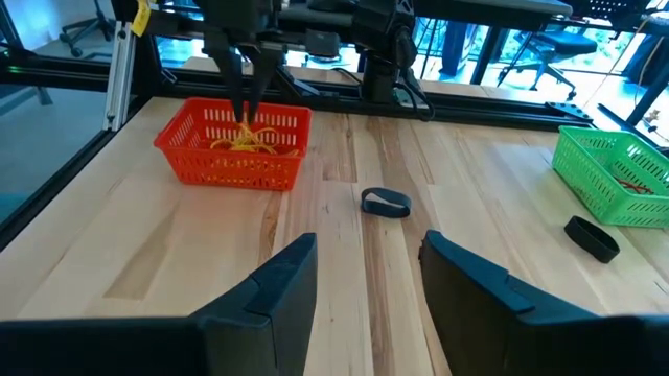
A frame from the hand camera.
From the hand's current position, the black clamp seen at <586, 234> is to the right.
The red basket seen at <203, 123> is positioned to the gripper's left.
The along-axis distance from the fingertips to the black clamp seen at <586, 234> works out to 22.4 centimeters.
The red basket lies ahead of the gripper tips, along the gripper axis, by 33.2 centimeters.
